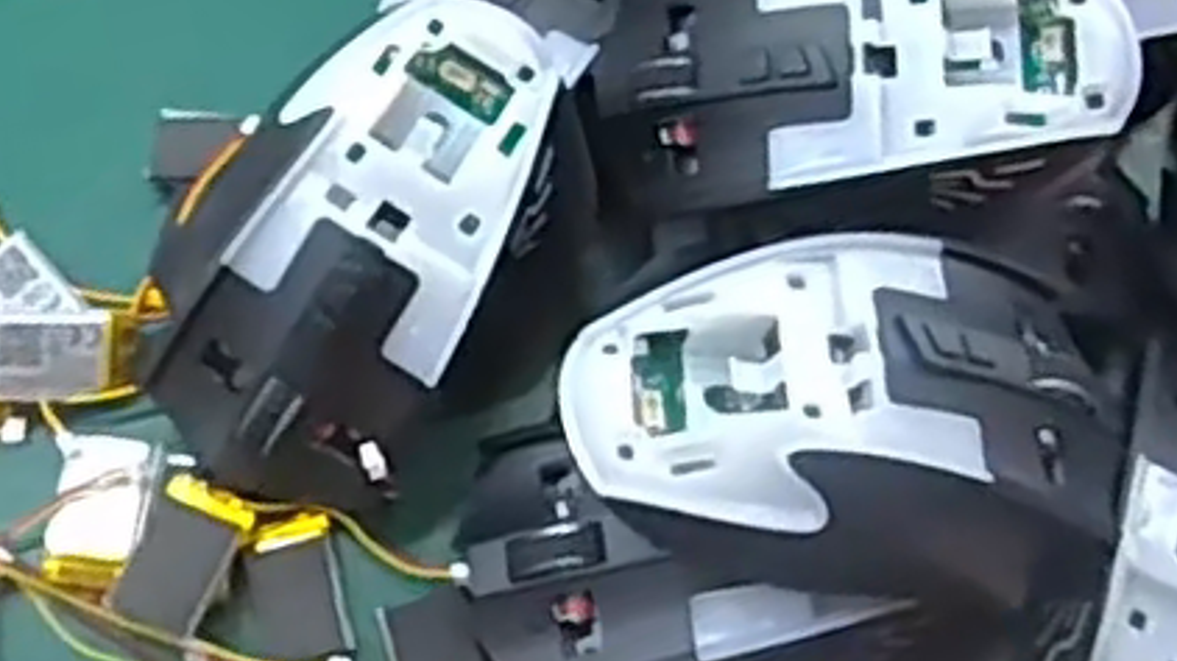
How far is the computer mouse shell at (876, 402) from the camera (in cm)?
32.2
